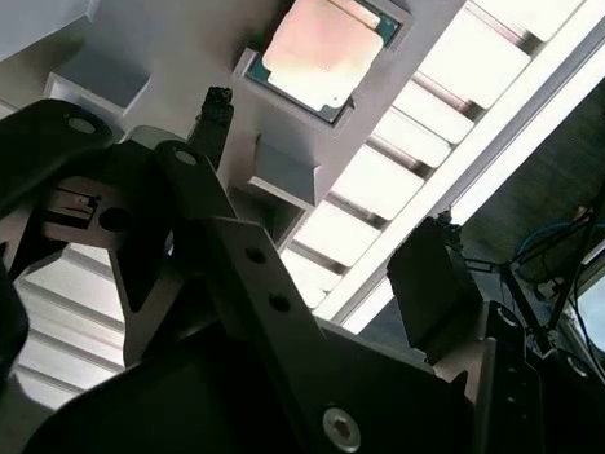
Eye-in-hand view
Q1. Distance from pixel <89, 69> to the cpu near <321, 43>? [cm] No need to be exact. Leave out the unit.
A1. 10

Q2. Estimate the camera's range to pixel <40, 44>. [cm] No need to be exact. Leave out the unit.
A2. 23

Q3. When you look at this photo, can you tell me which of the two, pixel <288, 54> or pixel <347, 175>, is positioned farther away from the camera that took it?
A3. pixel <347, 175>

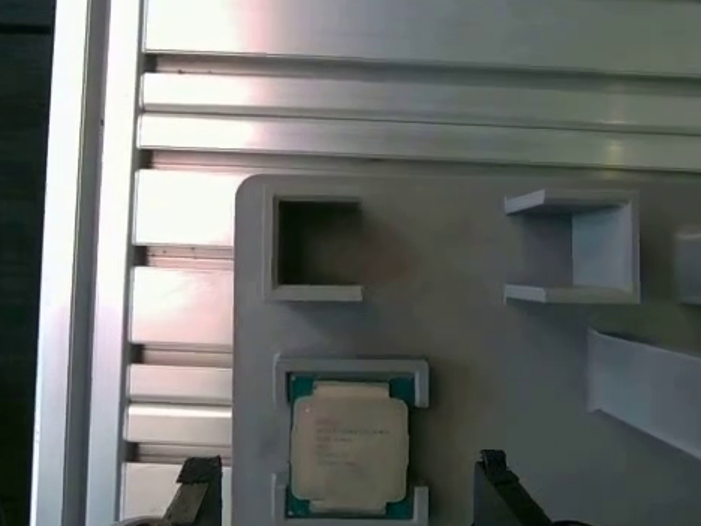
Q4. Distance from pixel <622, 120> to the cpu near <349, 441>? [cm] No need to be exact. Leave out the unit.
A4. 17

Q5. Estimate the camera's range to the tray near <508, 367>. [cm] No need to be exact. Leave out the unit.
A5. 24

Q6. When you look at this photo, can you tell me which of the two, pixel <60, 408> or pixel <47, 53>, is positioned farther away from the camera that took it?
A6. pixel <47, 53>

